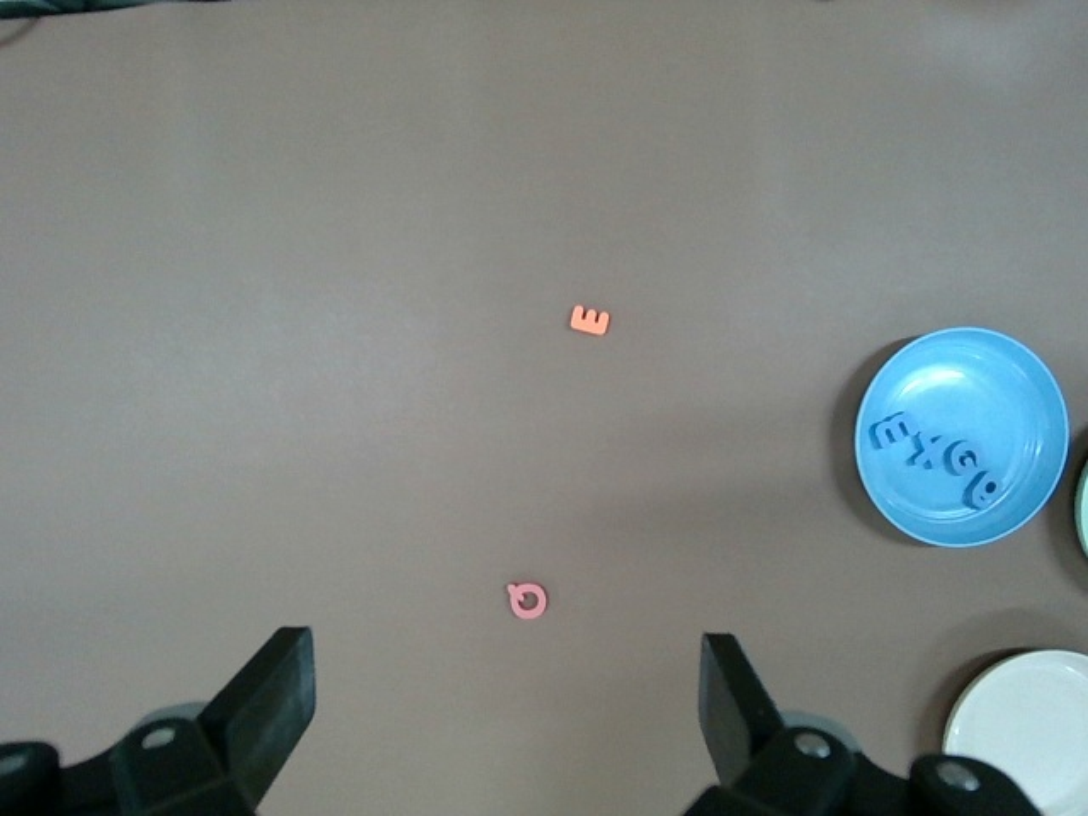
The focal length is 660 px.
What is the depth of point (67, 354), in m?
0.575
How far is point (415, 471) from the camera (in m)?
0.593
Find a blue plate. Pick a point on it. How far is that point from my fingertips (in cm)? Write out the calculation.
Where the fingertips would meet: pixel (507, 664), depth ~ 16.4 cm
Blue plate: pixel (961, 437), depth ~ 60.7 cm
Forward = object depth - fingertip depth = 60.7 - 16.4 = 44.3 cm
Right of the fingertips ~ 39.3 cm
Down from the fingertips ~ -4.2 cm
Straight-line distance = sqrt(forward**2 + right**2 + down**2) = sqrt(44.3**2 + 39.3**2 + (-4.2)**2) = 59.4 cm
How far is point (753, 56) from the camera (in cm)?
59.2
